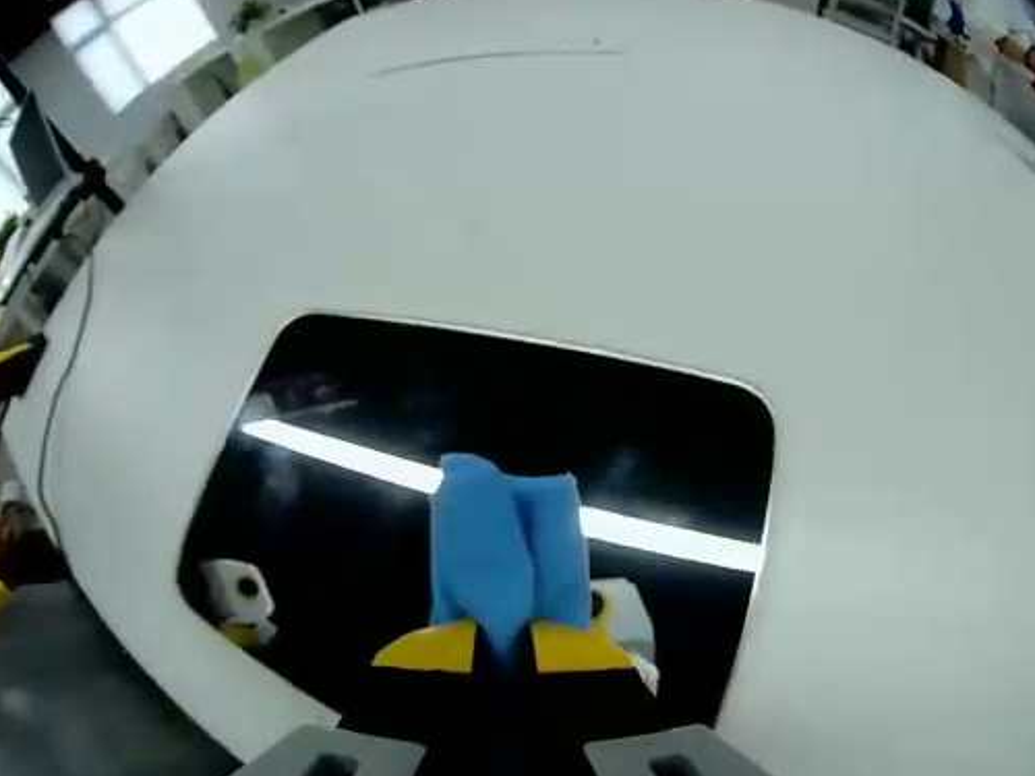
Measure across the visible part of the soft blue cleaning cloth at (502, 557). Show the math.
Actual span ≈ 4.1 cm
Opposite edges: (433, 557), (586, 557)
Span in pixels = 586 − 433 = 153 px
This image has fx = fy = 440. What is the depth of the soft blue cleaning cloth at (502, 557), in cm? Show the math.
Depth = focal length × actual span / span in pixels = 440 × 4.1 / 153 = 11.8 cm
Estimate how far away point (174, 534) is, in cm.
17.9
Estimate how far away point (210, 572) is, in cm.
16.1
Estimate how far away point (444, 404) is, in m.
0.166
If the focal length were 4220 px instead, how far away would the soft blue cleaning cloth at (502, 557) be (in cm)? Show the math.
Depth = focal length × actual span / span in pixels = 4220 × 4.1 / 153 = 113.1 cm
